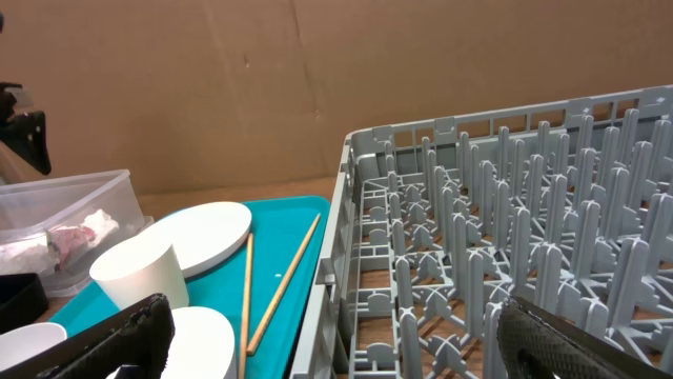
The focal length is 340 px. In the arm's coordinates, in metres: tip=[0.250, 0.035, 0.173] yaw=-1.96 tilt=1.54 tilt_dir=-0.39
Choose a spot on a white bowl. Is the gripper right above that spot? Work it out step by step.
White bowl: pixel (28, 340)
Spot straight below the gripper: below the picture
Error right in the picture ≈ -0.328 m
Error up in the picture ≈ 0.159 m
Picture right, in the arm's axes = (cos(yaw), sin(yaw)) = (cos(-1.96), sin(-1.96)) = (-0.379, -0.925)
Picture up, in the arm's axes = (-sin(yaw), cos(yaw)) = (0.925, -0.379)
Move = error right × picture right + error up × picture up = -0.328 × (-0.379, -0.925) + 0.159 × (0.925, -0.379) = (0.271, 0.243) m
Target = tip + move = (0.250, 0.035) + (0.271, 0.243) = (0.521, 0.278) m
Distance to move = √(0.271² + 0.243²) = 0.364 m
Lined up (within 0.02 m)? 0.364 ≥ 0.02, so no
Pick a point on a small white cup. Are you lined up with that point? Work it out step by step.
Small white cup: pixel (137, 272)
Spot straight below the gripper: below the picture
Error right in the picture ≈ -0.202 m
Error up in the picture ≈ 0.177 m
Picture right, in the arm's axes = (cos(yaw), sin(yaw)) = (cos(-1.96), sin(-1.96)) = (-0.379, -0.925)
Picture up, in the arm's axes = (-sin(yaw), cos(yaw)) = (0.925, -0.379)
Move = error right × picture right + error up × picture up = -0.202 × (-0.379, -0.925) + 0.177 × (0.925, -0.379) = (0.240, 0.120) m
Target = tip + move = (0.250, 0.035) + (0.240, 0.120) = (0.490, 0.155) m
Distance to move = √(0.240² + 0.120²) = 0.268 m
Lined up (within 0.02 m)? 0.268 ≥ 0.02, so no
